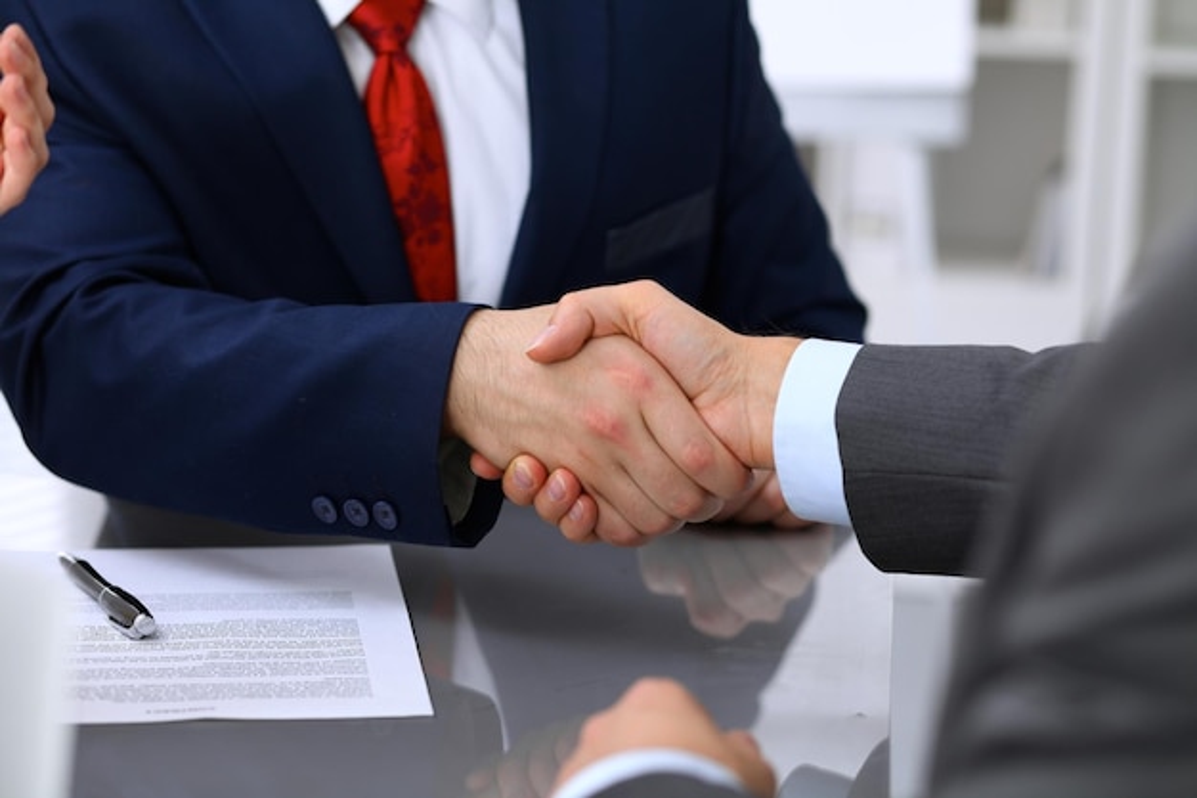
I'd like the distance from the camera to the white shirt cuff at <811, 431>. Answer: 1.76 meters or so.
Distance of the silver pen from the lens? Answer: The camera is 1.66 meters from the silver pen.
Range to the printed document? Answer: Roughly 1.64 meters.
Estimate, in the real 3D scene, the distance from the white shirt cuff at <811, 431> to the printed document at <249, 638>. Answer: Roughly 0.36 meters.
